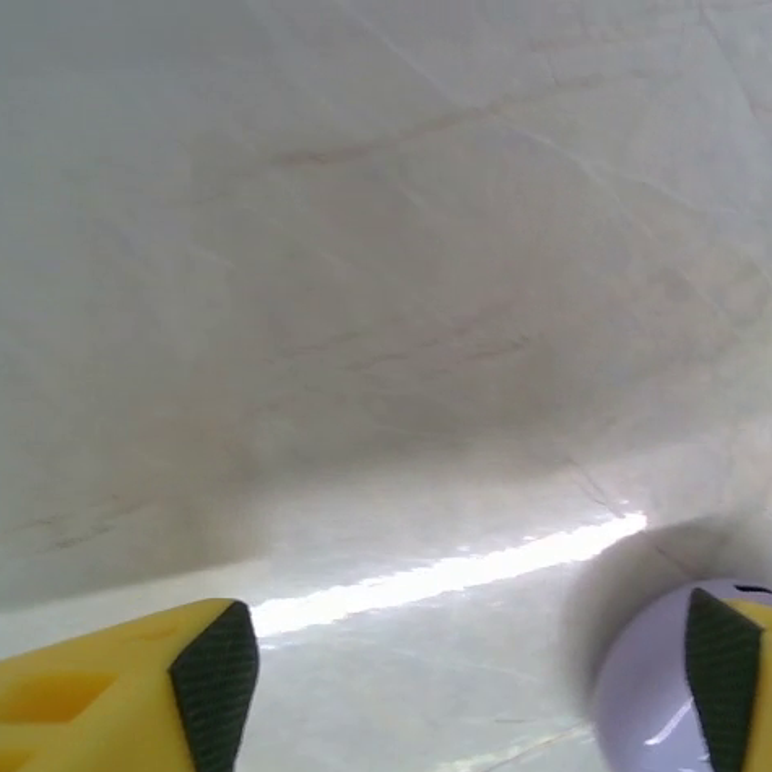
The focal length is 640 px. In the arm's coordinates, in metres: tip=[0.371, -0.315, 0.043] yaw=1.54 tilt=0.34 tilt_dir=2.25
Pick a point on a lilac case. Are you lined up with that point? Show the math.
Lilac case: pixel (647, 699)
Where the gripper would land: (437, 560)
Offset right in the image ≈ 0.034 m
Offset up in the image ≈ -0.023 m
Image right, in the arm's axes = (cos(yaw), sin(yaw)) = (cos(1.54), sin(1.54)) = (0.031, 1.000)
Image up, in the arm's axes = (-sin(yaw), cos(yaw)) = (-1.000, 0.031)
Move = offset right × image right + offset up × image up = 0.034 × (0.031, 1.000) + (-0.023) × (-1.000, 0.031) = (0.024, 0.033) m
Target = tip + move = (0.371, -0.315) + (0.024, 0.033) = (0.395, -0.282) m
Distance to move = √(0.024² + 0.033²) = 0.041 m
Lined up (within 0.02 m)? 0.041 ≥ 0.02, so no
